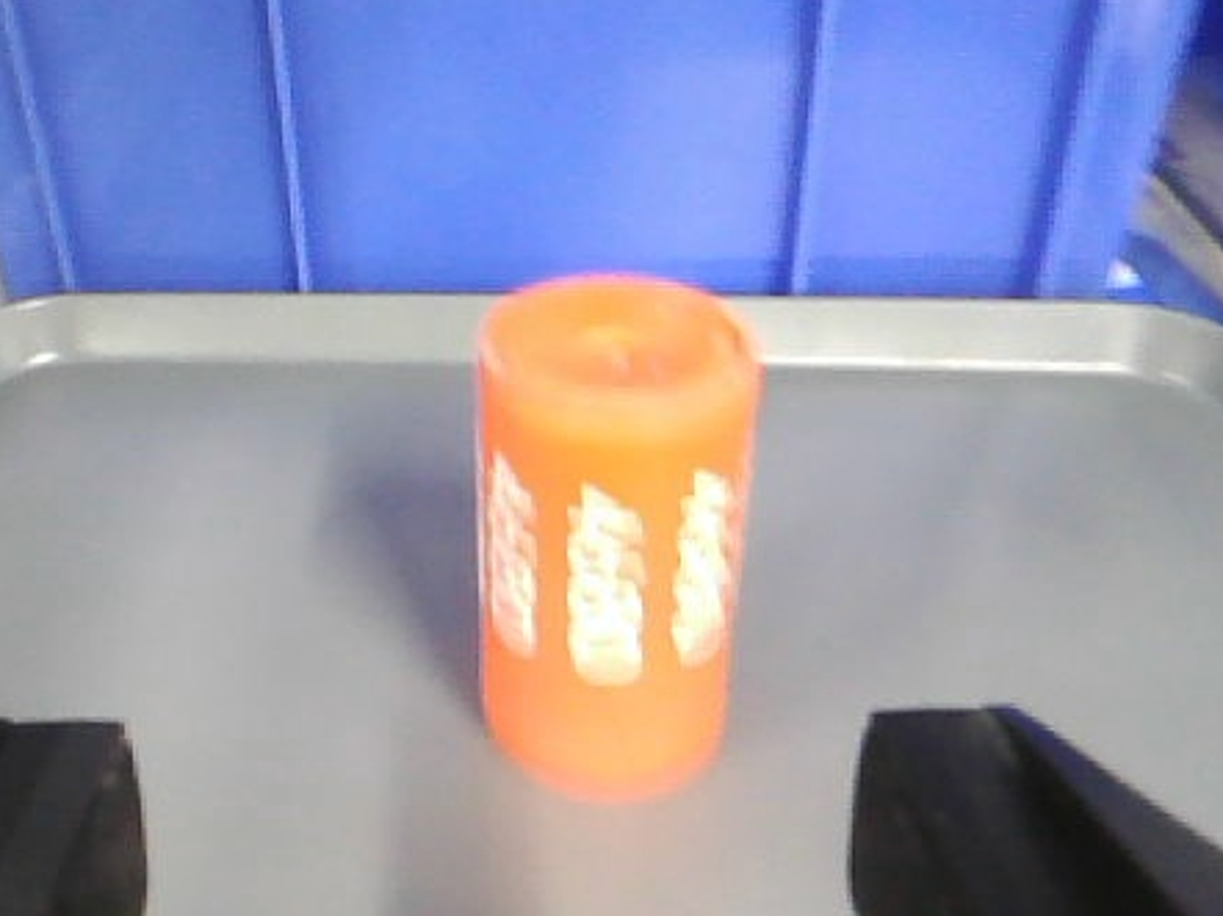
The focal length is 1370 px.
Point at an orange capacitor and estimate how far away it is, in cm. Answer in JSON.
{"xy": [618, 377], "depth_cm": 21.4}
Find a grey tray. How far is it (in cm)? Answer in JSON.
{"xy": [181, 516], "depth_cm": 32.7}
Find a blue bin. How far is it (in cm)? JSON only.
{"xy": [759, 51], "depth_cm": 35.2}
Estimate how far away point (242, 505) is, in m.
0.330
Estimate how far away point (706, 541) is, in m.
0.220
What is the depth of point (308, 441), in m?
0.351
